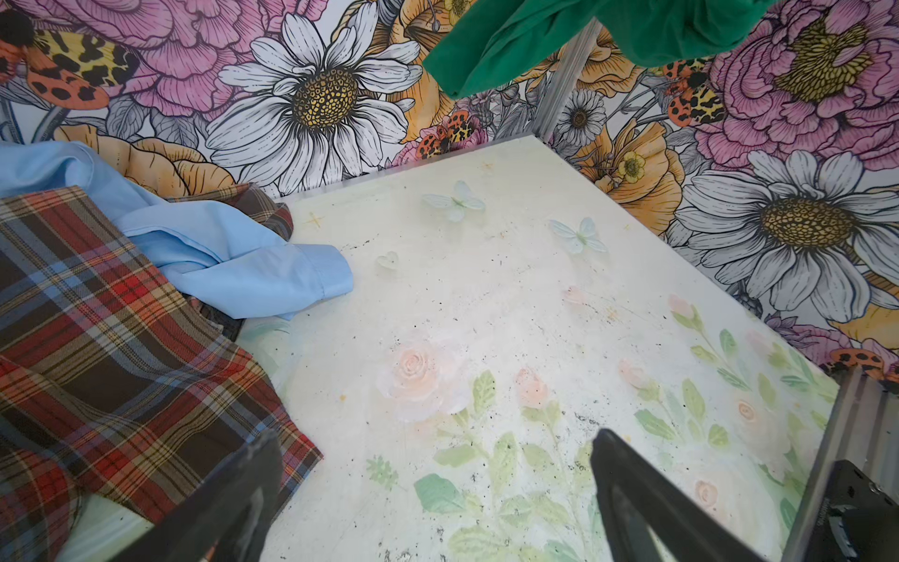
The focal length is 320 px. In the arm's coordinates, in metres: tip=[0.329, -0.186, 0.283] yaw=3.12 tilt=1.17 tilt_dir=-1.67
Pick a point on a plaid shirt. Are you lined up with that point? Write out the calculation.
Plaid shirt: pixel (97, 316)
Where the gripper would land if lowered straight down: (391, 524)
Error right in the image ≈ -0.252 m
Error up in the image ≈ 0.120 m
Image right, in the arm's axes = (cos(yaw), sin(yaw)) = (cos(3.12), sin(3.12)) = (-1.000, 0.022)
Image up, in the arm's axes = (-sin(yaw), cos(yaw)) = (-0.022, -1.000)
Move = error right · image right + error up · image up = -0.252 · (-1.000, 0.022) + 0.120 · (-0.022, -1.000) = (0.249, -0.126) m
Target = tip + move = (0.329, -0.186) + (0.249, -0.126) = (0.578, -0.312) m
Length of the move = √(0.249² + (-0.126)²) = 0.279 m
Lined up (within 0.02 m)? 0.279 ≥ 0.02, so no
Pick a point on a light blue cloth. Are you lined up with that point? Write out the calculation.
Light blue cloth: pixel (219, 253)
Where the gripper would land if lowered straight down: (391, 524)
Error right in the image ≈ -0.207 m
Error up in the image ≈ 0.215 m
Image right, in the arm's axes = (cos(yaw), sin(yaw)) = (cos(3.12), sin(3.12)) = (-1.000, 0.022)
Image up, in the arm's axes = (-sin(yaw), cos(yaw)) = (-0.022, -1.000)
Move = error right · image right + error up · image up = -0.207 · (-1.000, 0.022) + 0.215 · (-0.022, -1.000) = (0.202, -0.220) m
Target = tip + move = (0.329, -0.186) + (0.202, -0.220) = (0.531, -0.406) m
Length of the move = √(0.202² + (-0.220)²) = 0.299 m
Lined up (within 0.02 m)? 0.299 ≥ 0.02, so no
